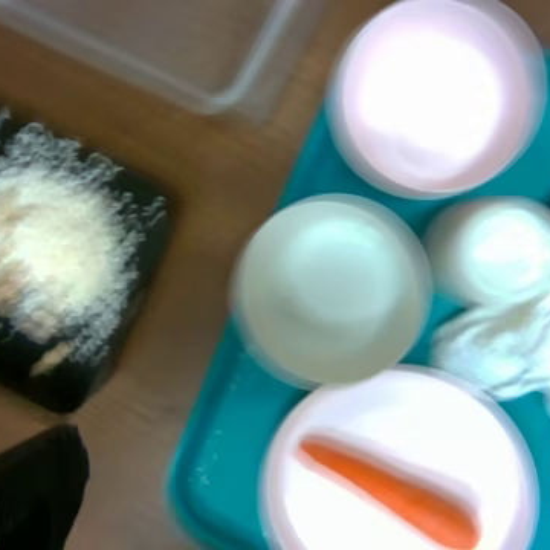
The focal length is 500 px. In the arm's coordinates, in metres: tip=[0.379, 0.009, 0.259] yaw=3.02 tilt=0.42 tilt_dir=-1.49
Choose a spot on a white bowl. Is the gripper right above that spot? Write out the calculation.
White bowl: at (333, 272)
Going straight down, the gripper lands at: (355, 307)
Gap right in the picture ≈ -0.015 m
Gap up in the picture ≈ 0.024 m
Picture right, in the arm's axes = (cos(yaw), sin(yaw)) = (cos(3.02), sin(3.02)) = (-0.993, 0.121)
Picture up, in the arm's axes = (-sin(yaw), cos(yaw)) = (-0.121, -0.993)
Move = gap right * picture right + gap up * picture up = -0.015 * (-0.993, 0.121) + 0.024 * (-0.121, -0.993) = (0.012, -0.026) m
Goal = tip + move = (0.379, 0.009) + (0.012, -0.026) = (0.391, -0.017) m
Length of the move = sqrt(0.012^2 + (-0.026)^2) = 0.029 m
Lined up (within 0.02 m)? 0.029 >= 0.02, so no
